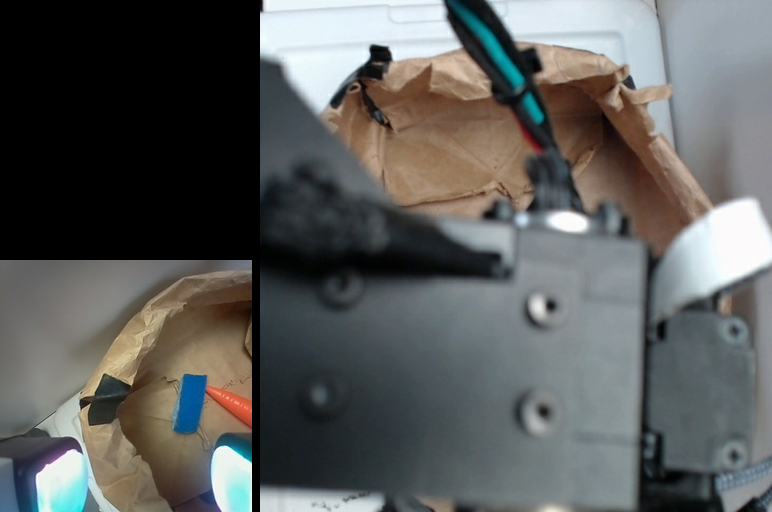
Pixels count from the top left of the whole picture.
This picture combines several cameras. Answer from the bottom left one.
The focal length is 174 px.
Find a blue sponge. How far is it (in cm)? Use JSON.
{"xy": [189, 402], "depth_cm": 19.8}
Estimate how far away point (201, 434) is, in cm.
21.0
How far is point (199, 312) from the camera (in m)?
0.21
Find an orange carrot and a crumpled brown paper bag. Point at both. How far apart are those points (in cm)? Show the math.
Orange carrot: at (243, 410), depth ≈ 19.6 cm
Crumpled brown paper bag: at (142, 339), depth ≈ 13.4 cm
Offset in the image plane ≈ 13.3 cm
Depth offset = 19.6 - 13.4 = 6.2 cm
Distance = √(offset in the image plane² + depth offset²) = √(13.3² + 6.2²) = 14.7 cm
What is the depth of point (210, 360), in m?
0.22
